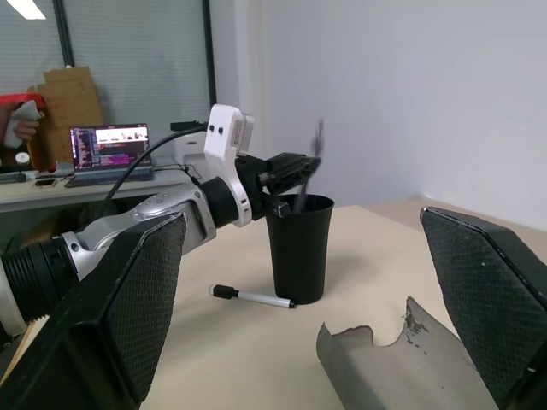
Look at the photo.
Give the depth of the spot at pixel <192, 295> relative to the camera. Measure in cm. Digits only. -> 41.1
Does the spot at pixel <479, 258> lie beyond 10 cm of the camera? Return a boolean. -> false
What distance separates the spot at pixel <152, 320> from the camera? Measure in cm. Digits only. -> 7.4
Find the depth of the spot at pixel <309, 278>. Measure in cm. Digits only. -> 37.8
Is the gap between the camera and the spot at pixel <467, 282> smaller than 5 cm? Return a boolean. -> false
